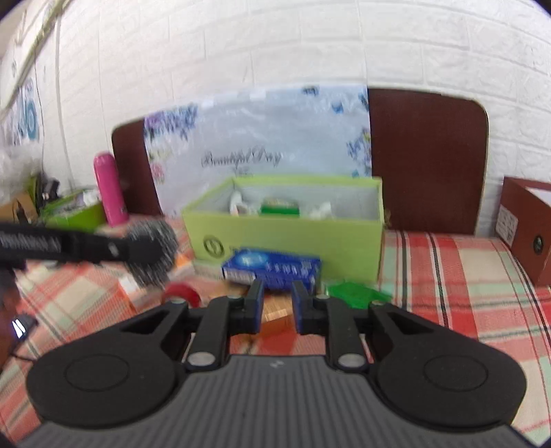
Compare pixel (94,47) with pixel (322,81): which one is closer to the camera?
Pixel (322,81).
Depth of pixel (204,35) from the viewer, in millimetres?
400 millimeters.
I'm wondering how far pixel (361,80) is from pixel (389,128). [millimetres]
94 millimeters.
